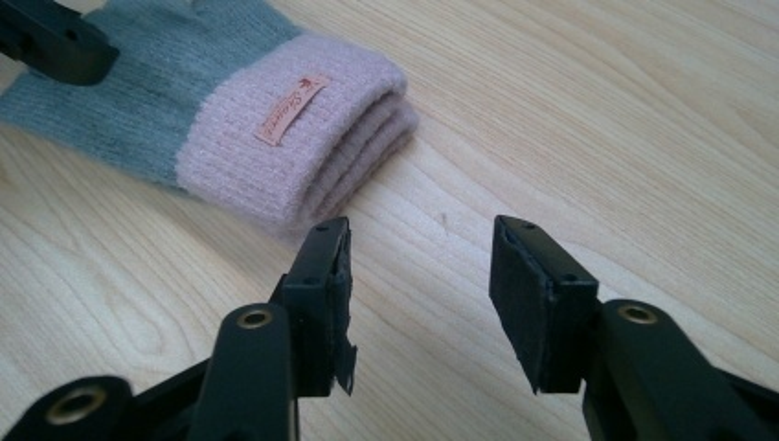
1. the pink cuff how wide
[inches]
approx. 3.1 in
2. depth of the pink cuff
[inches]
approx. 5.2 in
